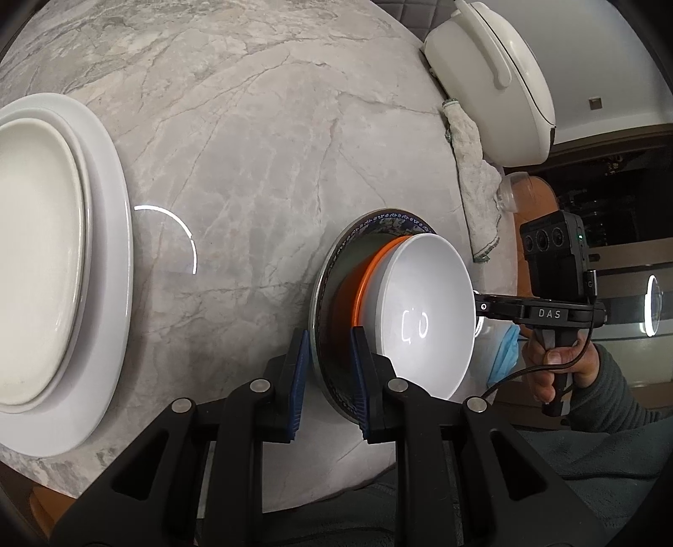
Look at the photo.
Of the two, the crumpled cloth at [475, 181] and the blue face mask at [504, 349], which is closest to the camera? Answer: The crumpled cloth.
Of the two, the white lidded cooker at [488, 75] and the blue-patterned plate at [391, 219], which is closest to the camera? Answer: The blue-patterned plate.
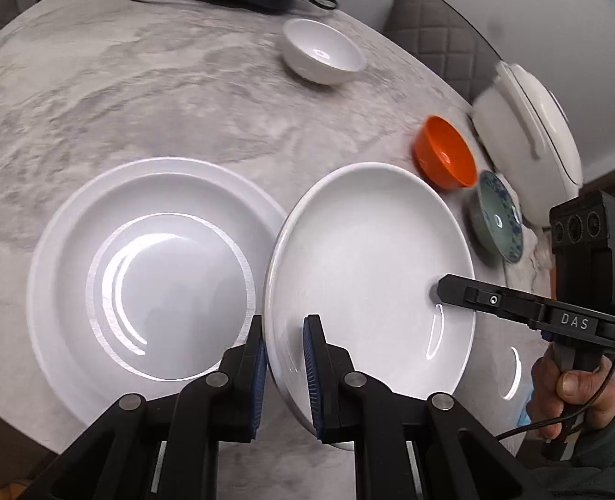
Of the two, the green-and-blue patterned bowl at [498, 219] and the tabletop at [132, 94], which is closest to the camera? Answer: The tabletop.
Of the two, the larger white plate at [77, 279] and the point at [100, 135], which is closest to the camera? Answer: The larger white plate at [77, 279].
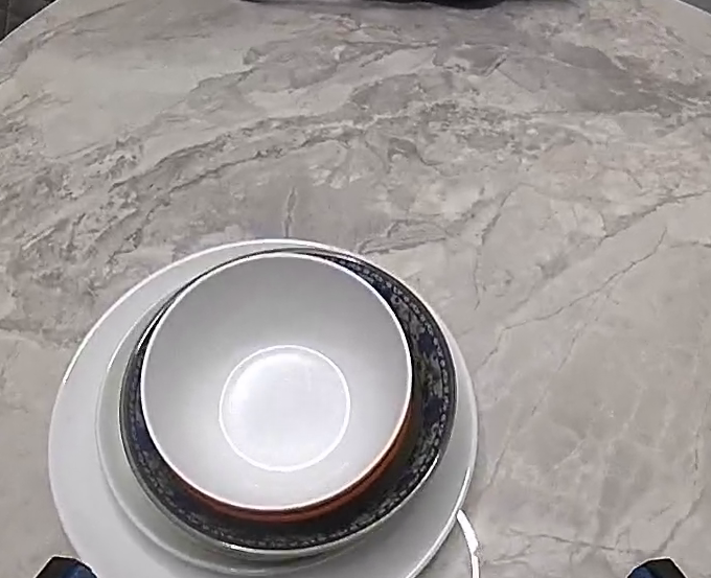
Of the two, the dark blue patterned plate at [435, 383] and the marble table at [591, 298], which is closest to the camera? Answer: The dark blue patterned plate.
Of the two, the point at [688, 140] and the white bowl at [276, 394], which is closest to the camera? Answer: The white bowl at [276, 394].
